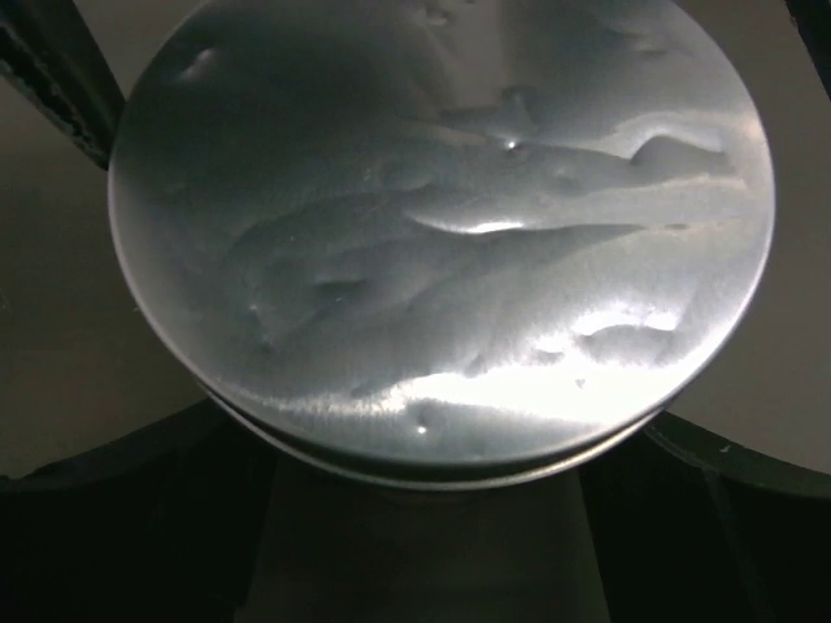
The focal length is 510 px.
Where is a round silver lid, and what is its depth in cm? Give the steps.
Position in the image: (451, 234)
Opposite edges: (114, 234), (770, 234)
Size in the image = 770 - 114 = 656 px
Real size ≈ 8.0 cm
Distance from the camera = focal length * real size / size in the image = 510 * 8.0 / 656 = 6.2 cm
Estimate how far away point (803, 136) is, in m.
0.185
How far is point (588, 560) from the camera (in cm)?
9.4
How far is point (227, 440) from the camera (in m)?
0.089
